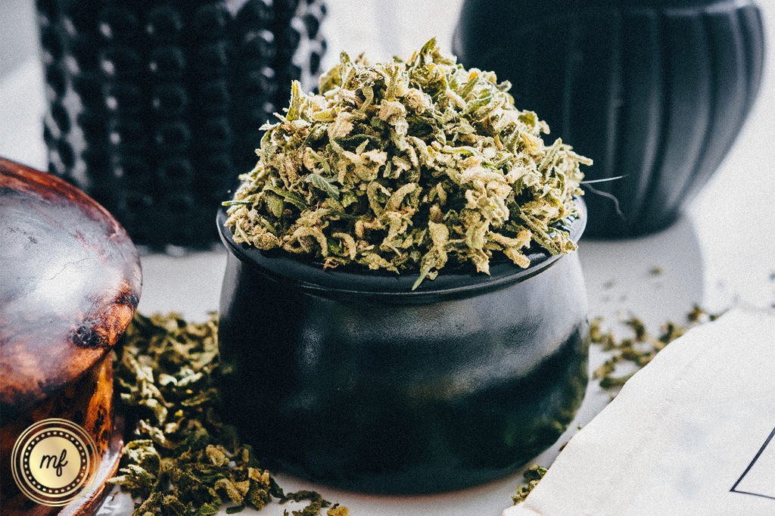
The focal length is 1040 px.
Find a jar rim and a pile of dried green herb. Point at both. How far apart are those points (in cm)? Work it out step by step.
Jar rim: at (389, 280), depth: about 17.9 cm
Pile of dried green herb: at (407, 169), depth: about 18.4 cm
Gap in the image plane: about 2.0 cm
Depth gap = 18.4 - 17.9 = 0.5 cm
Straight-line distance = sqrt(gap in the image plane^2 + depth gap^2) = sqrt(2.0^2 + 0.5^2) = 2.1 cm
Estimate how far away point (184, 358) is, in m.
0.230
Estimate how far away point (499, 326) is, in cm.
18.7
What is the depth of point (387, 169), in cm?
18.4
